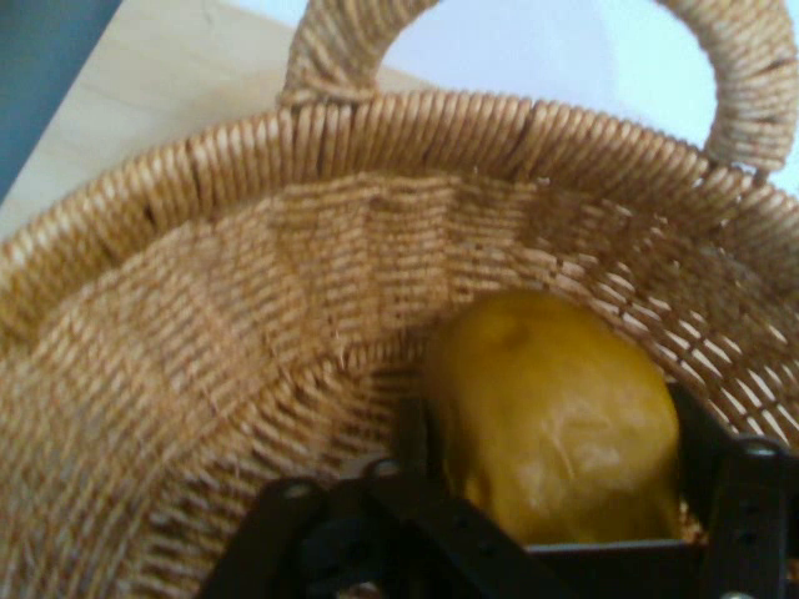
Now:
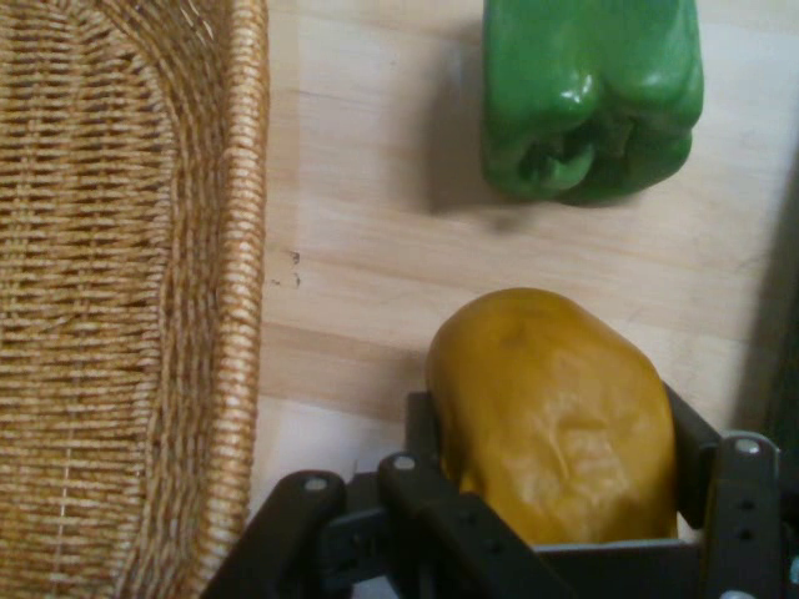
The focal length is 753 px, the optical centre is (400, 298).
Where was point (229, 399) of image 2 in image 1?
out of view
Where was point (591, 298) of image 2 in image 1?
out of view
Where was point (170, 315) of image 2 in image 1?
out of view
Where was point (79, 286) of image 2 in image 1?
out of view
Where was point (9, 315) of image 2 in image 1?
out of view
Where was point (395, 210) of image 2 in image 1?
out of view
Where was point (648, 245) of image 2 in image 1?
out of view
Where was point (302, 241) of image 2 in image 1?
out of view
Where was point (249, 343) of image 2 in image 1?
out of view
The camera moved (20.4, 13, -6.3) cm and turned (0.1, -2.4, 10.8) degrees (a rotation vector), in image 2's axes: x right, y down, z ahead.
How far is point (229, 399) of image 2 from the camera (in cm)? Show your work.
Same point in image 1: out of view, so can't triangulate
Depth ≈ 17.0 cm
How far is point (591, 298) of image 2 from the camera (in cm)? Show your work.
Same point in image 1: out of view, so can't triangulate
Depth ≈ 25.1 cm
